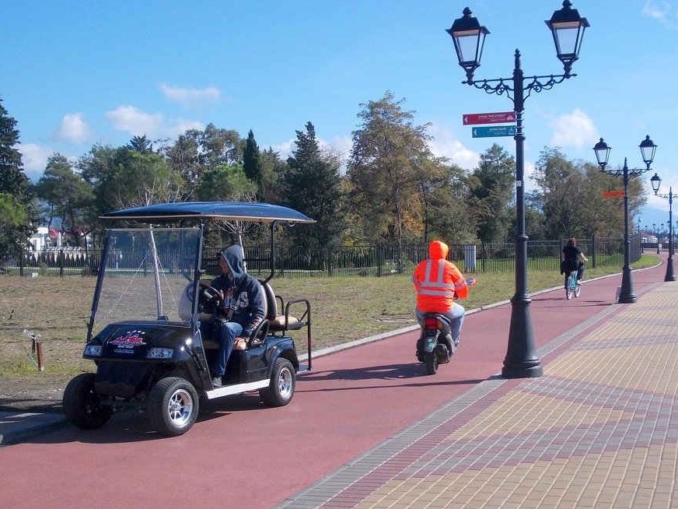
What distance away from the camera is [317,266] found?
3930 cm

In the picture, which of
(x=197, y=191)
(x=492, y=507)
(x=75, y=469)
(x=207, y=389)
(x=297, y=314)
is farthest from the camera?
(x=197, y=191)

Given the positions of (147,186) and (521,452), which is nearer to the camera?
(521,452)

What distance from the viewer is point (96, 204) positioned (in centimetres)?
7294

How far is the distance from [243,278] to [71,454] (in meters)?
2.61

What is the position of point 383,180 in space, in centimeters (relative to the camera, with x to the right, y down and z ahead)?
(263, -432, 4569)

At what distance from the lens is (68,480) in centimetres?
610

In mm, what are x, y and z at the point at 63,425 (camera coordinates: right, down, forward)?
(-2786, 1727, 7912)

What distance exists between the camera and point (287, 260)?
131 feet

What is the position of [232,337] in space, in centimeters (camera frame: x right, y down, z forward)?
(-111, 86, 806)

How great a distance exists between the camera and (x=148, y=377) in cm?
747

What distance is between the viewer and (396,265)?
131 ft

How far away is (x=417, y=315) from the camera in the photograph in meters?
11.1

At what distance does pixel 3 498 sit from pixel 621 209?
60193 millimetres

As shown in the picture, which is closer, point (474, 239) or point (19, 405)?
point (19, 405)

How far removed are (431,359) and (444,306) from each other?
2.56 feet

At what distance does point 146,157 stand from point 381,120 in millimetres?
15694

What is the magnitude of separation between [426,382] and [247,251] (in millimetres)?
13626

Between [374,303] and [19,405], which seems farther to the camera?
[374,303]

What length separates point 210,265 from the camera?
896cm

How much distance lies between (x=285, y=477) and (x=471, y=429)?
212cm

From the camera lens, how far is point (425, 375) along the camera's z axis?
10658 millimetres

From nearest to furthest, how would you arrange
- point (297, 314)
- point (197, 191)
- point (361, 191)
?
point (297, 314)
point (361, 191)
point (197, 191)
